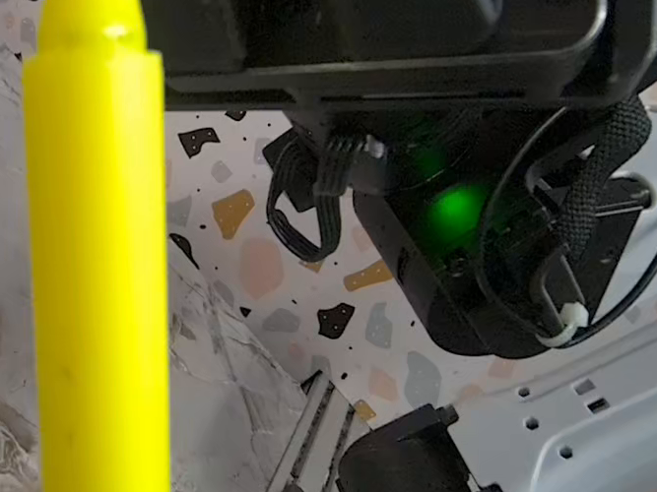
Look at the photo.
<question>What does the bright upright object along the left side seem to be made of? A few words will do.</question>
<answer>Smooth plastic</answer>
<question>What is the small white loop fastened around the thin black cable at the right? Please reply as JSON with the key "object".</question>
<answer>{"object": "cable tie"}</answer>
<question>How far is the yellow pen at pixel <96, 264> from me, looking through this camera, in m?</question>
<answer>0.067 m or so.</answer>
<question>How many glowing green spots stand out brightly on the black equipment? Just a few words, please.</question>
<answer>One bright spot</answer>
